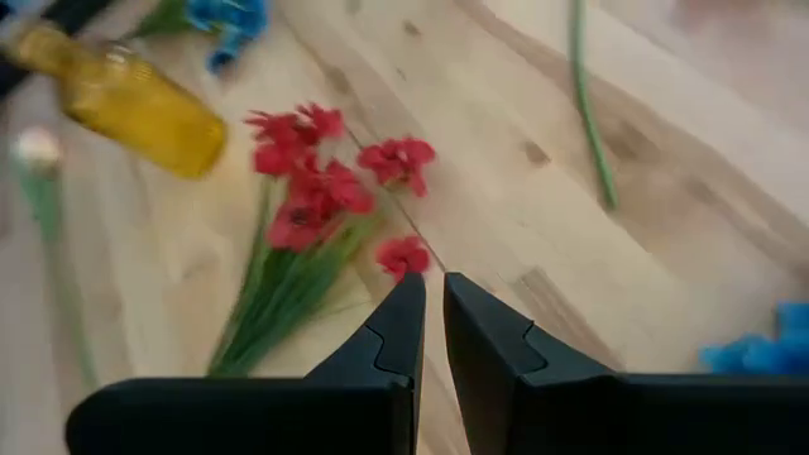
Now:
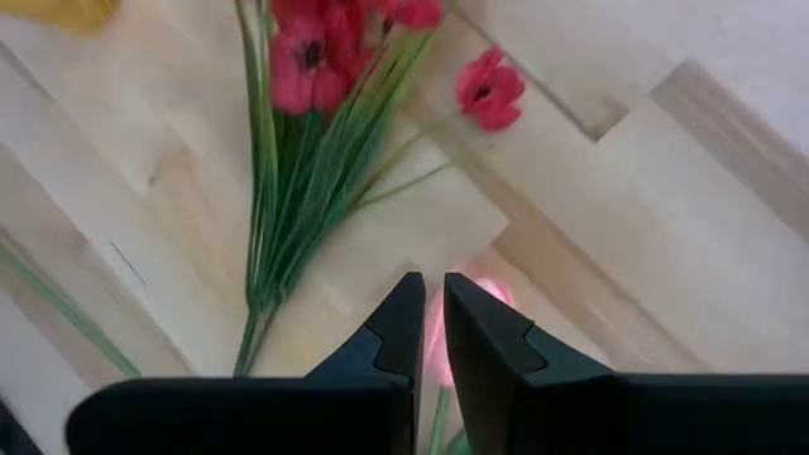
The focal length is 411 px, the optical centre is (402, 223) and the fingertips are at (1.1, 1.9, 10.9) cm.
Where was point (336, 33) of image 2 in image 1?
[314, 205]
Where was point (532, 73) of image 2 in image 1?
[438, 257]
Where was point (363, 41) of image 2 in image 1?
[333, 213]
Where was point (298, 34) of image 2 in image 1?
[295, 204]
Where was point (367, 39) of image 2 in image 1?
[333, 214]
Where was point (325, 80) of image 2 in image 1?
[303, 232]
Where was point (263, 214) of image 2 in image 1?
[243, 308]
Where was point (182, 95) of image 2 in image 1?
[226, 227]
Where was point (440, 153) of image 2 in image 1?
[368, 295]
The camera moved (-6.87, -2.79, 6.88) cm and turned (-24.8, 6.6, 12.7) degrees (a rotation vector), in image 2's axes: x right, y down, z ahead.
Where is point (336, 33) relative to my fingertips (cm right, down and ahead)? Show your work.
Same point in image 1: (314, 205)
Lens distortion: small
Without the rotation = (314, 205) rotated by (24.8, -6.6, -12.7) degrees = (226, 38)
Disparity in x = 226 - 336 = -110 px
Pixels from centre = 226 - 402 = -176 px
Depth = (focal length * move right - pixels from centre * move ahead) / disparity = (411 * (-6.87) - (-176) * 6.88) / (-110) = (-2823.57 - (-1210.88)) / (-110) = -1612.69 / (-110) = 14.7 cm
Right of the camera = (x - centre x) * depth / focal length = (336 - 402) * 14.7 / 411 = -2.4 cm
Down from the camera = (y - centre y) * depth / focal length = (33 - 223) * 14.7 / 411 = -6.8 cm
From the fingertips = (right, down, depth) - fingertips = (-2.4, -6.8, 14.7) - (1.1, 1.9, 10.9) = (-3.5, -8.7, 3.8) cm
Between the fingers? no
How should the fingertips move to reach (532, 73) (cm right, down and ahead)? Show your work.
Same point in image 1: (438, 257)
Lens distortion: small
Without the rotation = (438, 257) rotated by (24.8, -6.6, -12.7) degrees = (377, 70)
Disparity in x = 377 - 532 = -155 px
Pixels from centre = 377 - 402 = -25 px
Depth = (focal length * move right - pixels from centre * move ahead) / disparity = (411 * (-6.87) - (-25) * 6.88) / (-155) = (-2823.57 - (-172)) / (-155) = -2651.57 / (-155) = 17.1 cm
Right of the camera = (x - centre x) * depth / focal length = (532 - 402) * 17.1 / 411 = 5.4 cm
Down from the camera = (y - centre y) * depth / focal length = (73 - 223) * 17.1 / 411 = -6.2 cm
From the fingertips = (right, down, depth) - fingertips = (5.4, -6.2, 17.1) - (1.1, 1.9, 10.9) = (4.3, -8.1, 6.2) cm
Between the fingers? no
